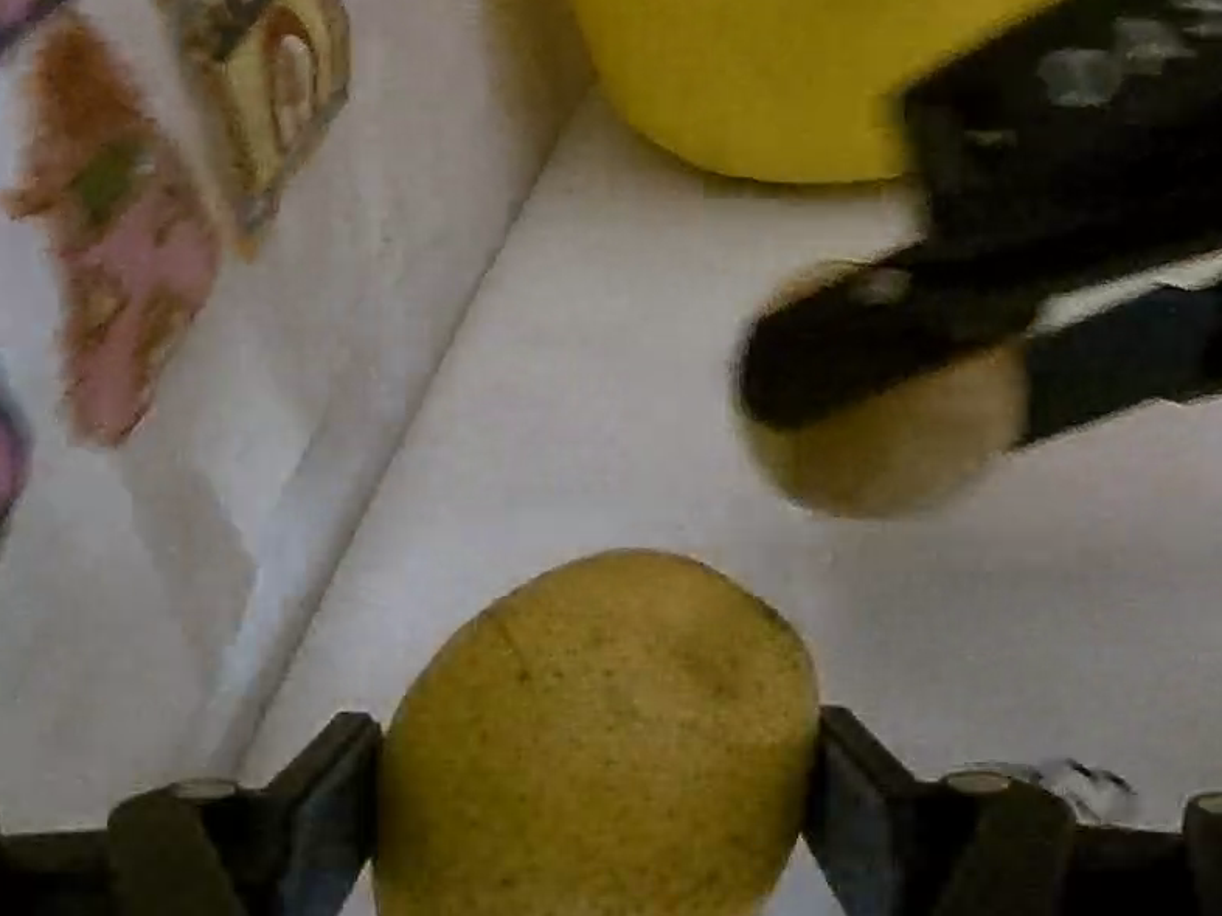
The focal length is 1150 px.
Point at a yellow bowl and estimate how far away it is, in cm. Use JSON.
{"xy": [764, 69], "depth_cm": 32.0}
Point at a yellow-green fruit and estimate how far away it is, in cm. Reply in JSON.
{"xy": [600, 755], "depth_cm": 12.2}
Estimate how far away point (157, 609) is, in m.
0.161
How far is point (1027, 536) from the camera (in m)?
0.233
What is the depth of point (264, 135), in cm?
19.7
